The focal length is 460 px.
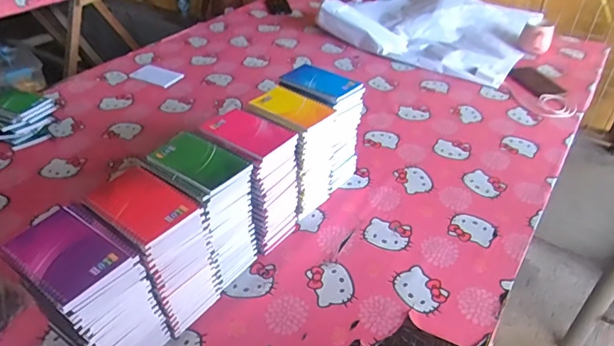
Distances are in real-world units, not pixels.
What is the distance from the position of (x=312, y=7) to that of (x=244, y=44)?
43.8 cm

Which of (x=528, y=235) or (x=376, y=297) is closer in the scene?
(x=376, y=297)

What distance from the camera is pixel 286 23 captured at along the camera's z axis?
1.630 m

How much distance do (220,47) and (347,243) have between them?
96.3 centimetres

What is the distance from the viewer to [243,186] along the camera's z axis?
657mm

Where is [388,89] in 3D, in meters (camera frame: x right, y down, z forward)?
(0.233, -0.237, 1.295)

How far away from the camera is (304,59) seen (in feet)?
4.644

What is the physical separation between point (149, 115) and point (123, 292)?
2.360ft

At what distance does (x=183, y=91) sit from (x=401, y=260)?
31.03 inches

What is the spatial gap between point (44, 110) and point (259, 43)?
0.727 meters

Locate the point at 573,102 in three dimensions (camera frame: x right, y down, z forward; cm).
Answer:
(75.4, -20.0, 129.0)

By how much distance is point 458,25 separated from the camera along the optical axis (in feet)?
5.414

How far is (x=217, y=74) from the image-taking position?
4.351 ft

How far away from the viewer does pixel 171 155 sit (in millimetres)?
647

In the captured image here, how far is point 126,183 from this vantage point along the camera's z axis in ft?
1.936

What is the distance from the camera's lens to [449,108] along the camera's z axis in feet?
3.995

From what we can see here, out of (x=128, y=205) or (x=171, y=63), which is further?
(x=171, y=63)

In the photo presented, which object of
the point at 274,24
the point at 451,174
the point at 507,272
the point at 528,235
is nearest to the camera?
the point at 507,272

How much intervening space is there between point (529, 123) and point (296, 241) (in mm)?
755

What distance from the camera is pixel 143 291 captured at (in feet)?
1.809

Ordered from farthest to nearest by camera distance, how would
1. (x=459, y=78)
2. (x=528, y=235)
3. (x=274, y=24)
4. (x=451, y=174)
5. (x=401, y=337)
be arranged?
(x=274, y=24)
(x=459, y=78)
(x=451, y=174)
(x=528, y=235)
(x=401, y=337)

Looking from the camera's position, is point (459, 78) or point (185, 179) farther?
point (459, 78)

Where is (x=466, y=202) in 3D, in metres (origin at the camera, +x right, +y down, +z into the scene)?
(0.314, 0.058, 0.898)
